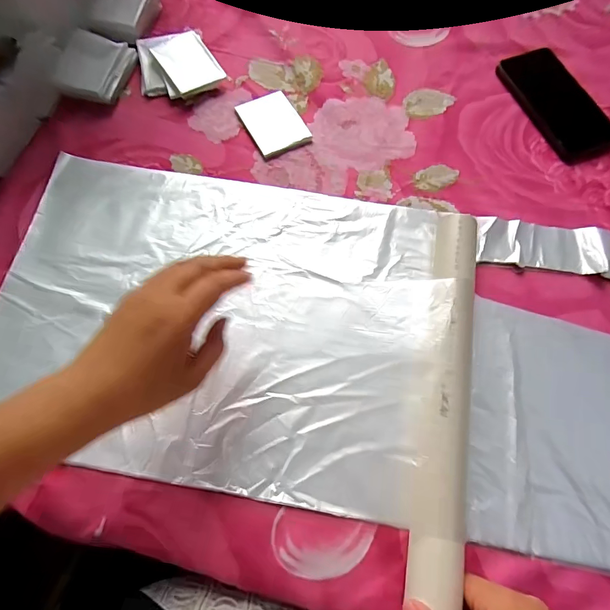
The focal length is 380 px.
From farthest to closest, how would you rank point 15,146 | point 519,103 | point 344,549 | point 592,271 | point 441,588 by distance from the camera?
point 519,103, point 15,146, point 592,271, point 344,549, point 441,588

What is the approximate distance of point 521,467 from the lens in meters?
0.32

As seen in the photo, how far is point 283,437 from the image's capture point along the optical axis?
32.9 cm

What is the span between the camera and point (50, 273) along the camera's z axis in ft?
1.24

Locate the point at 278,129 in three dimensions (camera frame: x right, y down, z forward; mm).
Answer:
(-31, -204, 441)

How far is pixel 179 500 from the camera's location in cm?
31.3

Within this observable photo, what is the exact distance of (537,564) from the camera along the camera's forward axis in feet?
0.97

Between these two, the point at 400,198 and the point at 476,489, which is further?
the point at 400,198

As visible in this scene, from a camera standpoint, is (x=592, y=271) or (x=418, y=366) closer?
(x=418, y=366)

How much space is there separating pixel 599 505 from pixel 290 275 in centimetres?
32.9

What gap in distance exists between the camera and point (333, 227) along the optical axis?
0.40 m

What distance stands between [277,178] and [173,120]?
5.85 inches

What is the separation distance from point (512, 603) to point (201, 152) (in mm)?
484

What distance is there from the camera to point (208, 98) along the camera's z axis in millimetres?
461

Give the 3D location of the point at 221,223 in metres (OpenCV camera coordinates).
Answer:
(-0.089, -0.087, 0.404)

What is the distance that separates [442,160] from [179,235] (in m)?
0.31

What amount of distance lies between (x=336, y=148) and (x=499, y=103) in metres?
0.21

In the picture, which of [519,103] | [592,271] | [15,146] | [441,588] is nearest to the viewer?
[441,588]

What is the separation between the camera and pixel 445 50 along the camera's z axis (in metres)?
0.50

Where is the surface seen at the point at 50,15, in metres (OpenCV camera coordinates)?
(-0.280, -0.319, 0.418)

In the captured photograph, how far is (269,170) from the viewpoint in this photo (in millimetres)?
429

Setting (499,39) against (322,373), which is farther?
(499,39)

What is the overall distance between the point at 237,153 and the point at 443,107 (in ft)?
0.84
